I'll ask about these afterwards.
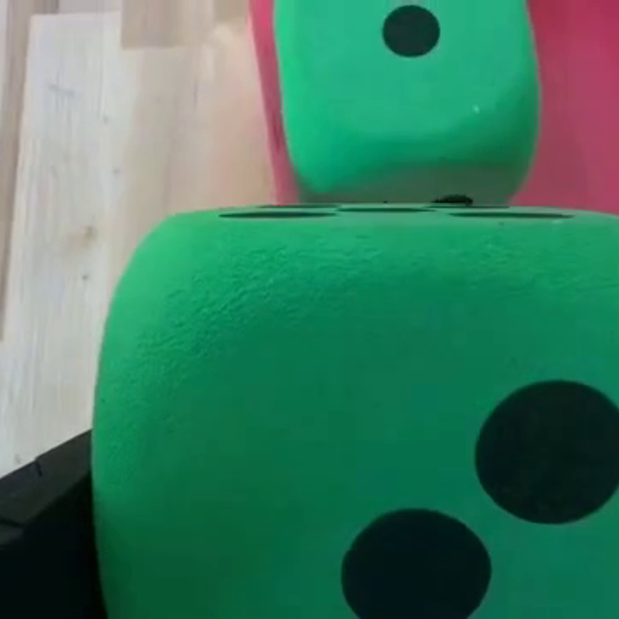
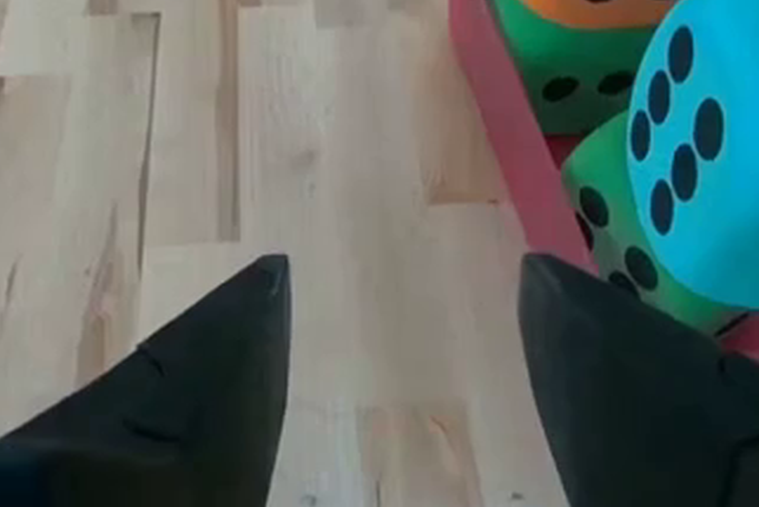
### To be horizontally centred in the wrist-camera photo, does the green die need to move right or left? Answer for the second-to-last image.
Left.

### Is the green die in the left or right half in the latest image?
Right.

